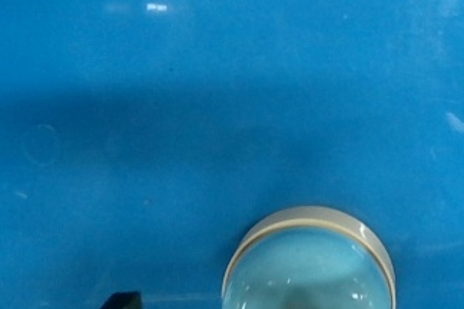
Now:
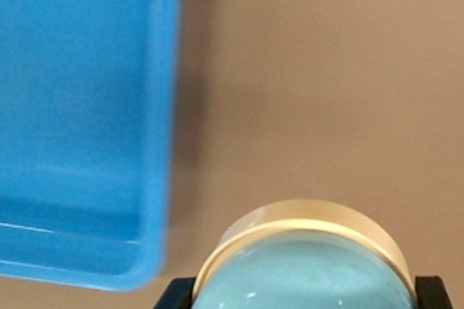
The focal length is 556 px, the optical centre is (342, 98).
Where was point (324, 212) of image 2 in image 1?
moved
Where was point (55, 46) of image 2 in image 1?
[312, 29]
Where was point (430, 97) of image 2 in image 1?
out of view
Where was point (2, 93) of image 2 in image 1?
[212, 142]
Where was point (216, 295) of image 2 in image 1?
moved
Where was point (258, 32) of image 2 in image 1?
out of view
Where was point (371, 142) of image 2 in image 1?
out of view
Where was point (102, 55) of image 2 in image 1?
[405, 30]
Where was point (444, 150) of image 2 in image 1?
out of view
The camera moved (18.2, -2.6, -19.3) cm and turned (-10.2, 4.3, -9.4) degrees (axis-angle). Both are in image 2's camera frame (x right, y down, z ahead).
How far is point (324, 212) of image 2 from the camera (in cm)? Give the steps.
Match in image 1: it moved, so can't triangulate
Depth ≈ 14.8 cm
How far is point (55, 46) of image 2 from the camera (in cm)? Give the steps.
Match in image 1: (312, 29)
Lens distortion: small
Without the rotation = (312, 29) rotated by (10.2, -4.3, 9.4) degrees = (289, -83)
Parallax in x = 289 - 55 = 234 px
Pixels from centre = 289 - 342 = -53 px
Depth = (focal length * move right - pixels from centre * move ahead) / parallax = (556 * 18.2 - (-53) * (-19.3)) / 234 = (10119.2 - 1022.9) / 234 = 9096.3 / 234 = 38.9 cm
